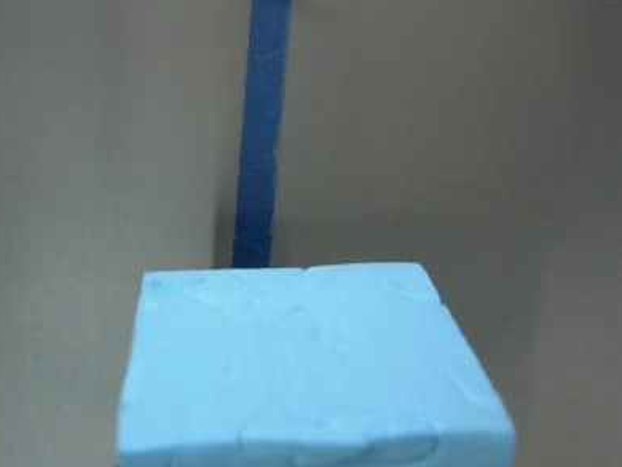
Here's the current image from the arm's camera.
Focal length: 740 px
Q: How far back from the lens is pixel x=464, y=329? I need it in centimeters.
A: 20.1
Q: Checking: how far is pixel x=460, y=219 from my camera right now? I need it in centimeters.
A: 19.6
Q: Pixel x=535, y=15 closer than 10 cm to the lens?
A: No.
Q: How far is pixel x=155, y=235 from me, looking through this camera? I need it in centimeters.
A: 19.1
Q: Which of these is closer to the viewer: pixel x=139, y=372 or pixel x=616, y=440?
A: pixel x=139, y=372
